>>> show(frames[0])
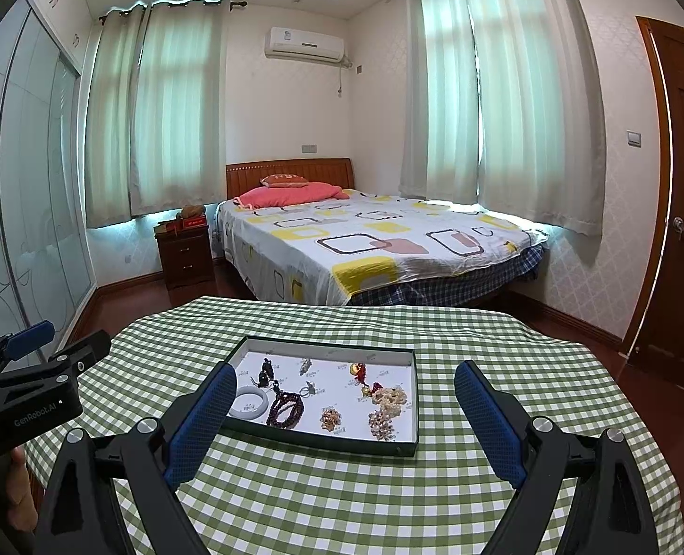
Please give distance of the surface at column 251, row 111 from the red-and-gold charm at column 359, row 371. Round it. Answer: Roughly 2.8 m.
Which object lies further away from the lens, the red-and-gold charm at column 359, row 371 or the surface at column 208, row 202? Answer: The surface at column 208, row 202.
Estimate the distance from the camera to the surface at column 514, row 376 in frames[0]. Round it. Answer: Roughly 0.5 m.
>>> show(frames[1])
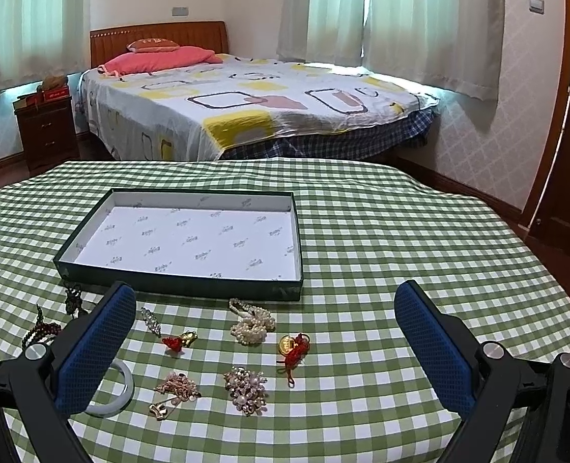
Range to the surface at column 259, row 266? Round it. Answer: Roughly 0.4 m.
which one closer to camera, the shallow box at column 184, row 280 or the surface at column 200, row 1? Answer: The shallow box at column 184, row 280.
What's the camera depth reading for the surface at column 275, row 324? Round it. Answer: Roughly 0.3 m.
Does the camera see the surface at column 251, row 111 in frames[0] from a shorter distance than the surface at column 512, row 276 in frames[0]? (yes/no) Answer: No.
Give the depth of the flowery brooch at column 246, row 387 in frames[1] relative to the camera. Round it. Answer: Roughly 0.3 m.
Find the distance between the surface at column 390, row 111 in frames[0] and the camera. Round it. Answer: Roughly 2.4 m.
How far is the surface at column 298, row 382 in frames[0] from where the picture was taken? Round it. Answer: Roughly 0.5 m.
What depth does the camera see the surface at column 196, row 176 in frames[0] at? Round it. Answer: Roughly 2.3 m.
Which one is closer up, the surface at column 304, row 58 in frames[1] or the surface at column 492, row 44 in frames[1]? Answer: The surface at column 492, row 44 in frames[1].
